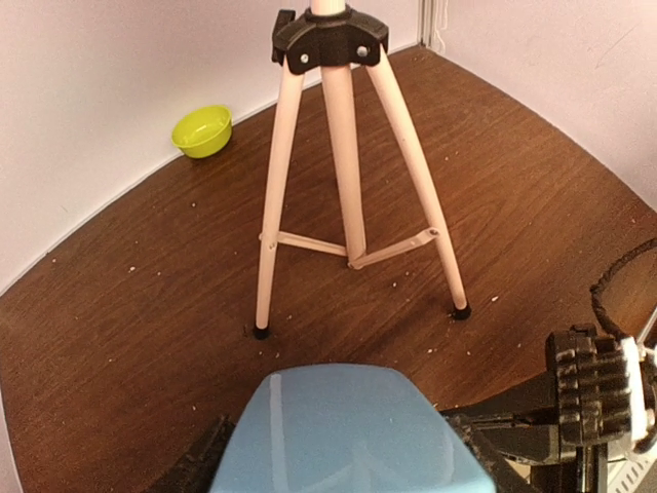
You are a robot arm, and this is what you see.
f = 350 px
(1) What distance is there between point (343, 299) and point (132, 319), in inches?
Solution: 11.6
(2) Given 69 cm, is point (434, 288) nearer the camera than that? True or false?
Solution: true
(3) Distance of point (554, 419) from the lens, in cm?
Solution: 13.4
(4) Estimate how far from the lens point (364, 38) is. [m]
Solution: 0.156
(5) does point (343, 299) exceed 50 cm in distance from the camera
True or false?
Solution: false
